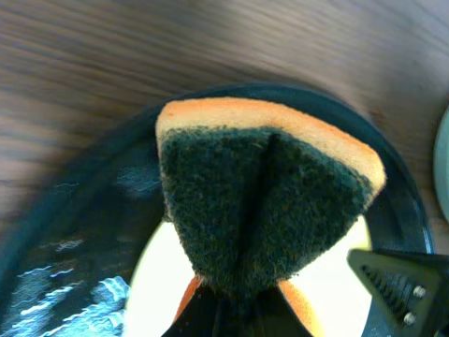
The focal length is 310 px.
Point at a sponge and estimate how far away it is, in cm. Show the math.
Pixel: (272, 179)
Edge pixels: (170, 220), (344, 133)
Apparent span = sqrt((344 - 170)^2 + (220 - 133)^2) = 195 px
Real span: about 4.7 cm
Depth = focal length * real span / apparent span = 310 * 4.7 / 195 = 7.5 cm
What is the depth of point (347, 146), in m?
0.070
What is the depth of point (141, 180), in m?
0.179
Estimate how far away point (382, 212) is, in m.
0.276
